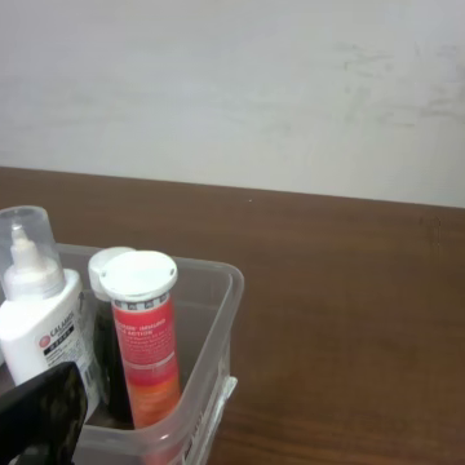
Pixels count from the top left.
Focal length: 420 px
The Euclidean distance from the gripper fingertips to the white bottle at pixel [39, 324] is 18.7 centimeters.
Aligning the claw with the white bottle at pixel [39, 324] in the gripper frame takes 13.4 centimeters left and 6.8 centimeters down.
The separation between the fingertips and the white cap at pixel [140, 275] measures 11.7 centimeters.
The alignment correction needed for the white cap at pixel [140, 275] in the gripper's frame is 6.7 centimeters left and 2.6 centimeters down.
